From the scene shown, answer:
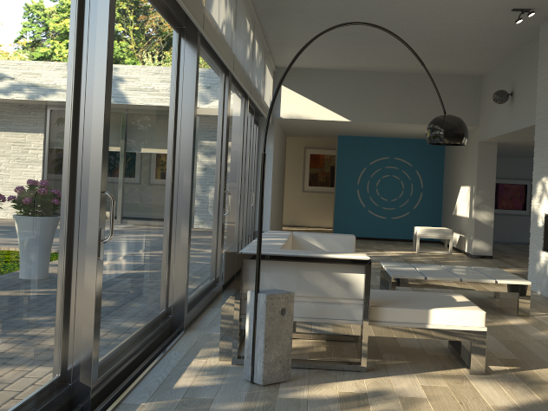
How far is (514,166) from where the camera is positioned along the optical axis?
56.3 feet

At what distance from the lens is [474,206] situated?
1284cm

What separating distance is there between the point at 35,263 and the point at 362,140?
13602 mm

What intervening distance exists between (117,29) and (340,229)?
12860 mm

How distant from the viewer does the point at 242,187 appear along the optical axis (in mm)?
9084

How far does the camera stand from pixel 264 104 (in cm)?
1116

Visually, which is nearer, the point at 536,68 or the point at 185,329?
the point at 185,329

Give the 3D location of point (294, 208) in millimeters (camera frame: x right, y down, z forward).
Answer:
(540, 77, 20243)

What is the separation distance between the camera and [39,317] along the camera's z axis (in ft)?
10.4

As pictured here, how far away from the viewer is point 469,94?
12753mm

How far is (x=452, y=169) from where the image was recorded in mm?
15200

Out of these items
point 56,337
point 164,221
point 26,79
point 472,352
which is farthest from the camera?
point 164,221

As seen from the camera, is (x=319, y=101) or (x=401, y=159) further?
(x=401, y=159)

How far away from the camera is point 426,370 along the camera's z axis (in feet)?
14.8

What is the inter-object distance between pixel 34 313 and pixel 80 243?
18.3 inches

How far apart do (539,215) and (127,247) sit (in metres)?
5.70

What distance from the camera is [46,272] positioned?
10.5 ft

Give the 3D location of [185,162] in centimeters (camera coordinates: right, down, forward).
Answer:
(-61, -30, 533)

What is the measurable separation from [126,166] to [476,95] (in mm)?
9772

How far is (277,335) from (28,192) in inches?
63.8

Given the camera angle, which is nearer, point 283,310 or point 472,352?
point 283,310

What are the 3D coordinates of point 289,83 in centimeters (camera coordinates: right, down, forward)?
(26, -206, 1293)

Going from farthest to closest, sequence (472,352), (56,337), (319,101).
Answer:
1. (319,101)
2. (472,352)
3. (56,337)
